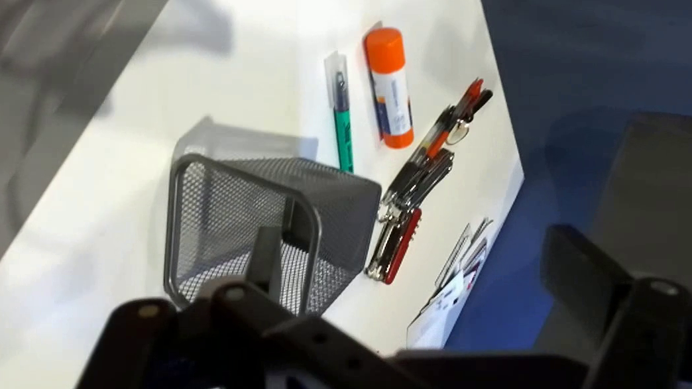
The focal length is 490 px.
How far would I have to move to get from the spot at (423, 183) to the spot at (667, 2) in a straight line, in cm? 71.8 cm.
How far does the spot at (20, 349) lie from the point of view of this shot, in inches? 9.1 in.
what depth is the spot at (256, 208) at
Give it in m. 0.331 m.
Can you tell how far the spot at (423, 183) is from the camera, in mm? 514 mm.
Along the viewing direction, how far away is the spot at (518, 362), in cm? 9.6 cm.
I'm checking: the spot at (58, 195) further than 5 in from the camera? Yes.
